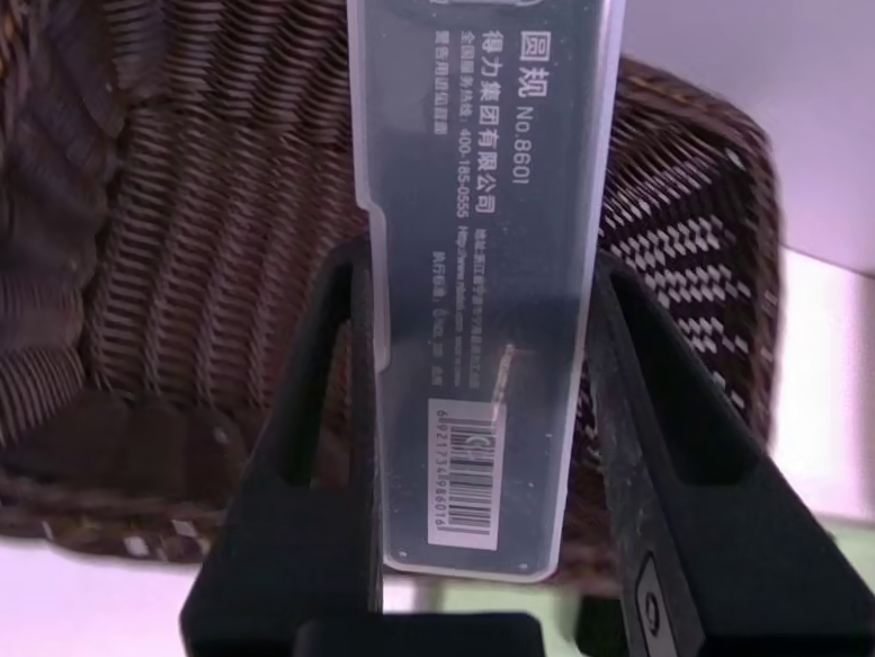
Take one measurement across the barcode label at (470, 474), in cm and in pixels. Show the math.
Real size ≈ 1.6 cm
Opposite edges: (428, 473), (501, 476)
Apparent size = √((501 - 428)² + (476 - 473)²) = 73 px
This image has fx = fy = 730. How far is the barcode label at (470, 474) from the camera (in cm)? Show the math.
Distance from the camera = focal length · real size / apparent size = 730 · 1.6 / 73 = 16.0 cm
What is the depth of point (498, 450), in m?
0.16
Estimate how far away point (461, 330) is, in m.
0.14
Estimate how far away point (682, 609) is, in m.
0.08
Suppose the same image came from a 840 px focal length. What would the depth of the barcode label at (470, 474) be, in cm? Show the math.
Distance from the camera = focal length · real size / apparent size = 840 · 1.6 / 73 = 18.4 cm
